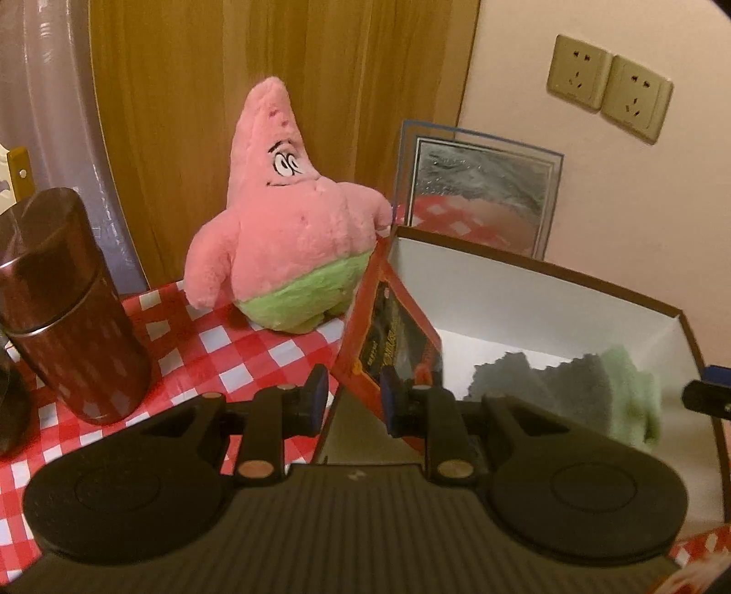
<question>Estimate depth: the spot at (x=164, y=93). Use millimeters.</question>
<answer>Approx. 249 mm</answer>
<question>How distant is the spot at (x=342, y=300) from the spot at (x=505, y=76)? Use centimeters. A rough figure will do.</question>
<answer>Approx. 41 cm</answer>
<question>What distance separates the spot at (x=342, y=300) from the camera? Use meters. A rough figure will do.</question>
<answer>Approx. 0.33 m</answer>
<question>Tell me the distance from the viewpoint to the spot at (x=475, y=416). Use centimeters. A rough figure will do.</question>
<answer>Approx. 9 cm</answer>
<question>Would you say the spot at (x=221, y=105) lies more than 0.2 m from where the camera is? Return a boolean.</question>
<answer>True</answer>
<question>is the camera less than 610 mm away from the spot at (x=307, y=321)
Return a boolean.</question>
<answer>True</answer>
